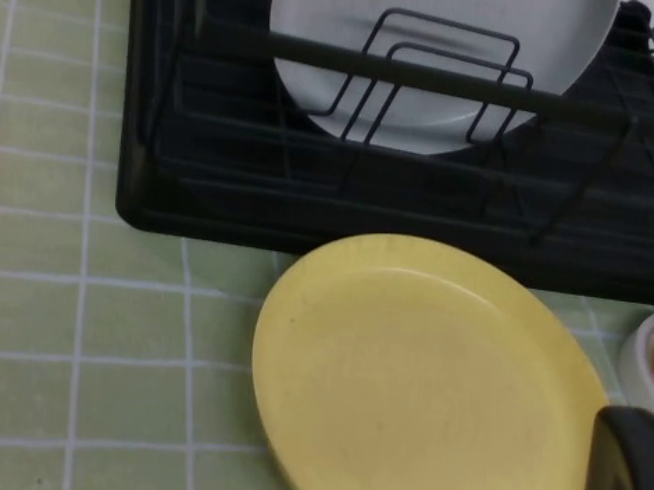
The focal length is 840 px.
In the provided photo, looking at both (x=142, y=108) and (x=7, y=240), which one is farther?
(x=142, y=108)

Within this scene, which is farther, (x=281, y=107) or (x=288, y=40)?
(x=281, y=107)

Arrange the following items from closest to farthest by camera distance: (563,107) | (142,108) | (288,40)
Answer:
(288,40) → (563,107) → (142,108)

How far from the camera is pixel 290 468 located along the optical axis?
0.374m

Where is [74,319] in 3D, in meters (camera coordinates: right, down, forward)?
(-0.122, 0.036, 0.407)

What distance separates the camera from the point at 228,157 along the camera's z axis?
0.492m

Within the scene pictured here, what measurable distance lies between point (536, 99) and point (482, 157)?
15.9 centimetres

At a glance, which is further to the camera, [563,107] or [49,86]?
[49,86]

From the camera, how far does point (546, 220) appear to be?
0.551m

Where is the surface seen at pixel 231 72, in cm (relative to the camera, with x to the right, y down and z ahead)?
(-6.3, -11.4, 55.5)

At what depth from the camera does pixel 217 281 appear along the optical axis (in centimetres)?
45.4

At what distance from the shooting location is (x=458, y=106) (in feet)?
1.787

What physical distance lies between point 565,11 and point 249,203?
228 millimetres

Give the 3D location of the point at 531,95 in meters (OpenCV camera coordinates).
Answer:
(0.102, -0.075, 0.419)

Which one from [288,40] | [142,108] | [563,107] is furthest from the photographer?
[142,108]

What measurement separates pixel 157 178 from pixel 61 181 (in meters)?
0.062

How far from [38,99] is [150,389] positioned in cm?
21.1

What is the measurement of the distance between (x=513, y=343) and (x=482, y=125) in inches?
5.84

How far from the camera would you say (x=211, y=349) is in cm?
42.3

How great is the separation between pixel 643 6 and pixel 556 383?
44.2 cm

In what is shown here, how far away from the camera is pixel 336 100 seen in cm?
51.4

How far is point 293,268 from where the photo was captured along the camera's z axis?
44.6 cm

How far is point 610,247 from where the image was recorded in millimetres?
543
